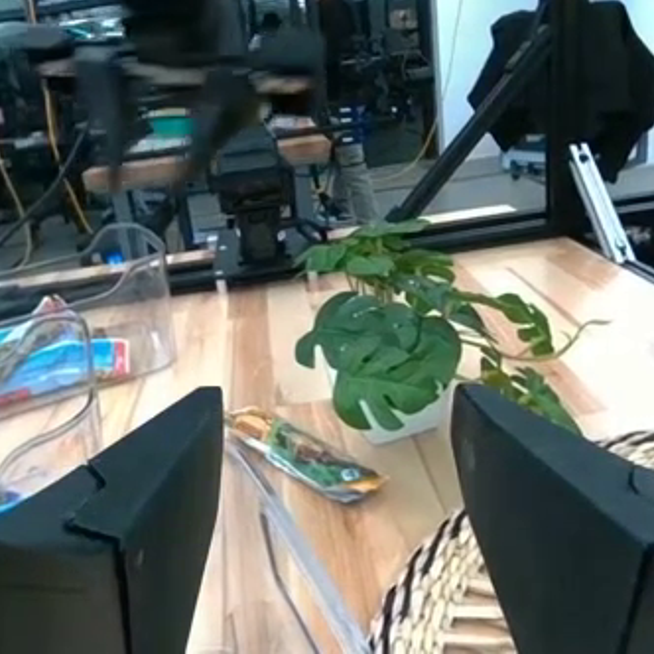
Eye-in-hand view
The gripper-frame move from the fingertips to the brownish wrapped bar @ (290, 450) is 8 millimetres left, 176 millimetres down and 262 millimetres forward.
